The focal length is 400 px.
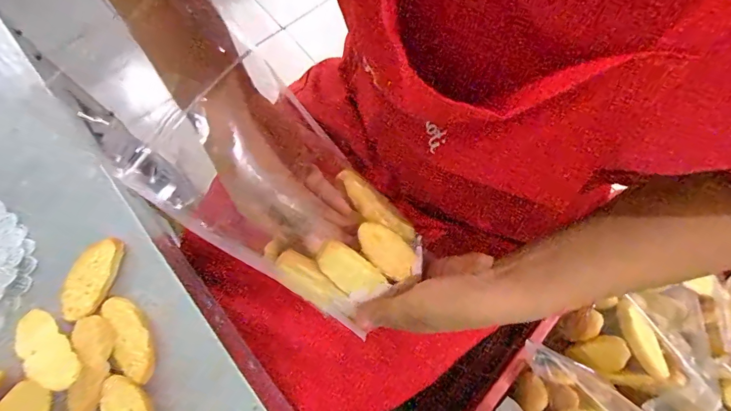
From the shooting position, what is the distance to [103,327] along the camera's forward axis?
0.377 meters

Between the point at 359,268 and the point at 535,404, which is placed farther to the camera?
the point at 535,404

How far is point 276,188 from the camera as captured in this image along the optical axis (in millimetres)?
319

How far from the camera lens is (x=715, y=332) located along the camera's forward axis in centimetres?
44.9

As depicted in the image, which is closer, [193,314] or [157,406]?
[157,406]

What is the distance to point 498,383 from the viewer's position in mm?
483

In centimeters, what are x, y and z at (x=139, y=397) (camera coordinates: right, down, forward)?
(-20.2, 17.2, 35.4)

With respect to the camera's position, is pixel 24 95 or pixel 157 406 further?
pixel 24 95

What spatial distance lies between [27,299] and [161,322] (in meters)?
0.150

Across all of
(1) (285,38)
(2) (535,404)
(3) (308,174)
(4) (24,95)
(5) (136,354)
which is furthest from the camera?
(1) (285,38)

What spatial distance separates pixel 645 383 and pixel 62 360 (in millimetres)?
600

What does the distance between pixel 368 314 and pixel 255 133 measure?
0.171m

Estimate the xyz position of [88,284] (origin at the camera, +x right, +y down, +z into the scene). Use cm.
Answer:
(-27.2, 7.8, 38.8)

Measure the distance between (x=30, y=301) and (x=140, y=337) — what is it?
0.452ft

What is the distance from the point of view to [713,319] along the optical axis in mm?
457

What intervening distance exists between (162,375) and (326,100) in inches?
13.19

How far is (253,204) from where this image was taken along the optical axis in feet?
1.024

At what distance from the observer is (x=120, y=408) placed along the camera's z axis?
351 mm

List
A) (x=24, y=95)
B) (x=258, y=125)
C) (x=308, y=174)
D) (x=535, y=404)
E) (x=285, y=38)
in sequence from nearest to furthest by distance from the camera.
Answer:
(x=258, y=125), (x=308, y=174), (x=535, y=404), (x=24, y=95), (x=285, y=38)

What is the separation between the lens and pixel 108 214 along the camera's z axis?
45.1 centimetres

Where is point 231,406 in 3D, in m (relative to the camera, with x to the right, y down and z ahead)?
(-0.125, 0.188, 0.370)

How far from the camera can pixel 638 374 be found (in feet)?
1.497

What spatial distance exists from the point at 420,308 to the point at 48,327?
0.341 meters
